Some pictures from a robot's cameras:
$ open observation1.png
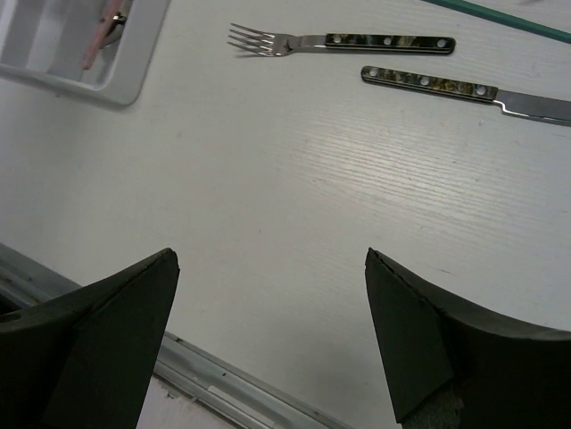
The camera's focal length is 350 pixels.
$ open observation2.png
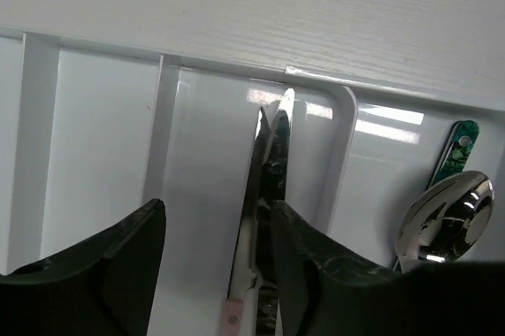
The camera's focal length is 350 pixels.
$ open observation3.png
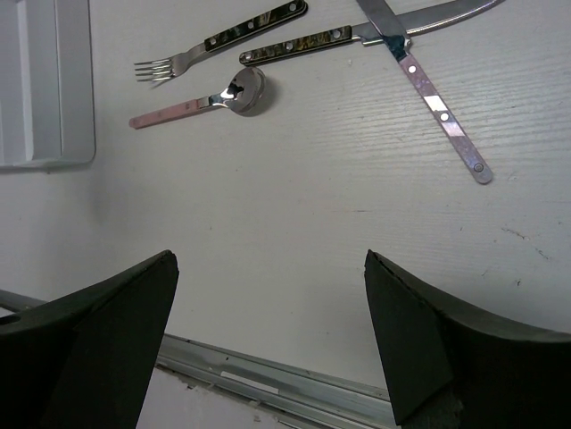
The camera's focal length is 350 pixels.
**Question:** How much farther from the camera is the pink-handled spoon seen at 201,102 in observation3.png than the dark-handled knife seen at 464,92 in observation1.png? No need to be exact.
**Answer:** 9 cm

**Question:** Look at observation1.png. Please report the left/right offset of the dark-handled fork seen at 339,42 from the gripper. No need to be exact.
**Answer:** 6 cm right

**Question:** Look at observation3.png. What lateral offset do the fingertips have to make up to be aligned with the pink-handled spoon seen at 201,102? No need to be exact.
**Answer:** 9 cm left

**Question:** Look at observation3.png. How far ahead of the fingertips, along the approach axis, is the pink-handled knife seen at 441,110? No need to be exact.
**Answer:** approx. 15 cm

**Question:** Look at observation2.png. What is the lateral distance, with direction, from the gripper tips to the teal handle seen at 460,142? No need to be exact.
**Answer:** 13 cm right

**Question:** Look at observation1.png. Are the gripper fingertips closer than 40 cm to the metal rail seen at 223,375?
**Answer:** yes

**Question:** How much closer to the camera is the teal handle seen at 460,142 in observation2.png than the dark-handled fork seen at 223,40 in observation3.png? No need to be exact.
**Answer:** 16 cm

